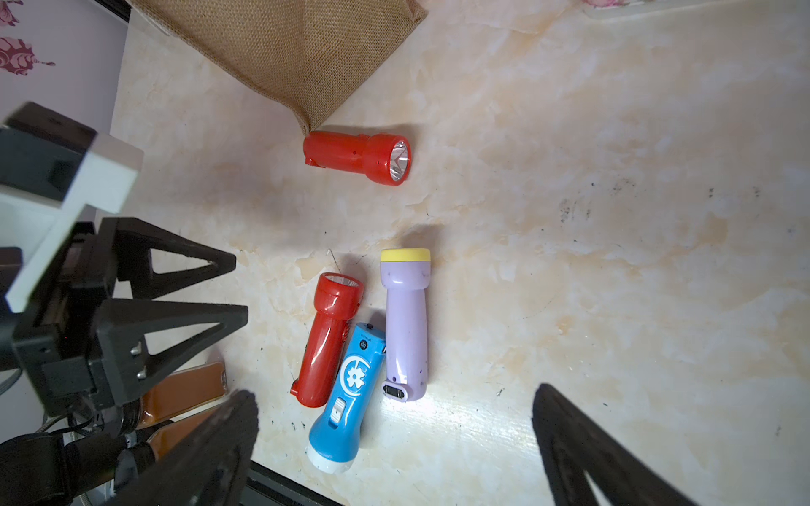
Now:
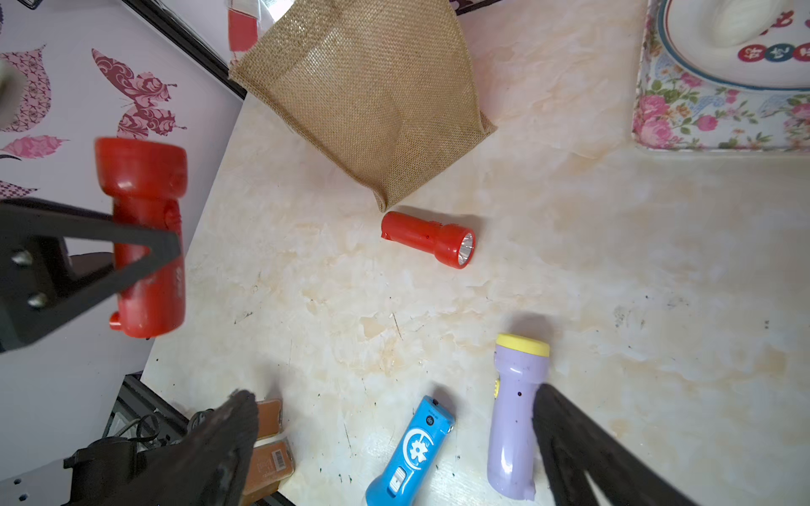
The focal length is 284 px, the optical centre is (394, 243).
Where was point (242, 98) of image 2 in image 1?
[125, 19]
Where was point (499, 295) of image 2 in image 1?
[440, 209]
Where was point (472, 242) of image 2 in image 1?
[407, 154]
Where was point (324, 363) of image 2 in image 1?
[263, 315]
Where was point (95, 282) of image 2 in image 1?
moved
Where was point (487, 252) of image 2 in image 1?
[425, 163]
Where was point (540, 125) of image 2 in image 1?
[476, 0]
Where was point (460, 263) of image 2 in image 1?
[394, 179]
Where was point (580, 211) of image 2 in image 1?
[523, 99]
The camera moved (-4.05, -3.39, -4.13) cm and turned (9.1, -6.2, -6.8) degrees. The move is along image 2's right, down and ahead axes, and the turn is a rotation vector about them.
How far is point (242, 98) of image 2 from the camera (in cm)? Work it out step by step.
In image 1: (125, 19)
Lens distortion: small, but non-square pixels can throw off triangulation
Depth ≈ 81.5 cm
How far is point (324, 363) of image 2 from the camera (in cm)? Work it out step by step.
In image 1: (263, 315)
Lens distortion: small
With the camera's turn undone = (263, 315) rotated by (-9.1, 6.2, 6.8) degrees = (283, 346)
Shift in x = 283 − 324 = -41 px
Pixels from centre = 283 − 394 = -111 px
Depth = (focal length × move right − pixels from centre × move ahead) ÷ shift = (284 × (-4.05) − (-111) × (-4.13)) ÷ (-41) = (-1150.2 − 458.43) ÷ (-41) = -1608.63 ÷ (-41) = 39.2 cm
